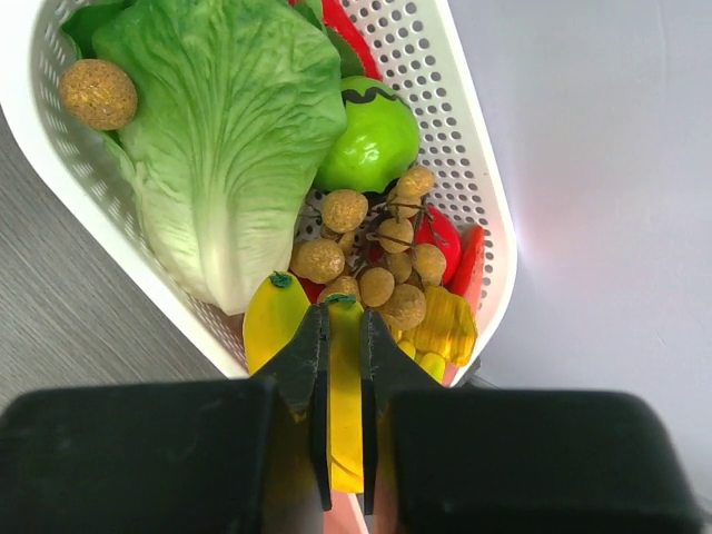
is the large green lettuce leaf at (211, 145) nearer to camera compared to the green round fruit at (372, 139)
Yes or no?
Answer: Yes
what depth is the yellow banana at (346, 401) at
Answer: 13 centimetres
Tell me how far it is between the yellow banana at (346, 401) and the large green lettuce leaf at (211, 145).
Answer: 13 centimetres
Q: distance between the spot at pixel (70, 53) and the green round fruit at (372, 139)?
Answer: 16 centimetres
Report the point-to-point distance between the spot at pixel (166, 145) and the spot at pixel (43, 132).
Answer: 5 centimetres
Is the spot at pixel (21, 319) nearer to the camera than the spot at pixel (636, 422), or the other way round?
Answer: The spot at pixel (636, 422)
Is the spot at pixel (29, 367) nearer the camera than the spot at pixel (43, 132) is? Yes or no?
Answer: No
